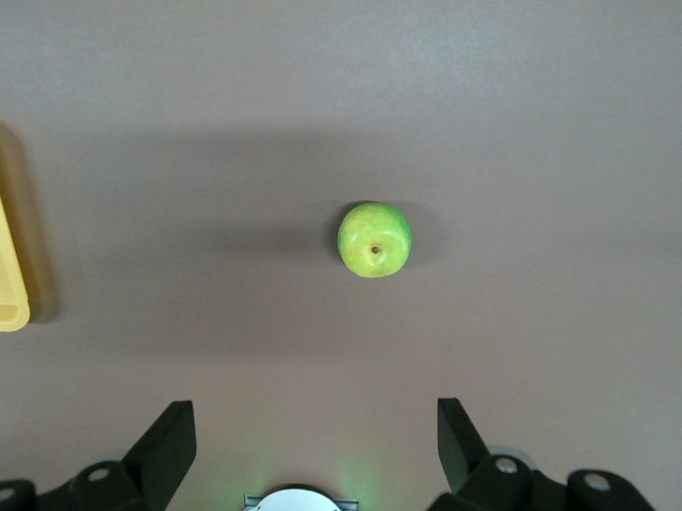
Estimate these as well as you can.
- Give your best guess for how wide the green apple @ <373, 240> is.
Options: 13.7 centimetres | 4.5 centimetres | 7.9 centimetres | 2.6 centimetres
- 7.9 centimetres
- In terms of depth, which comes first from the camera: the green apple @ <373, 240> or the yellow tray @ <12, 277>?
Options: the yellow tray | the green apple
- the green apple
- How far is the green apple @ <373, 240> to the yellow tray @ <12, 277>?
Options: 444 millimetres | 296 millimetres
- 444 millimetres
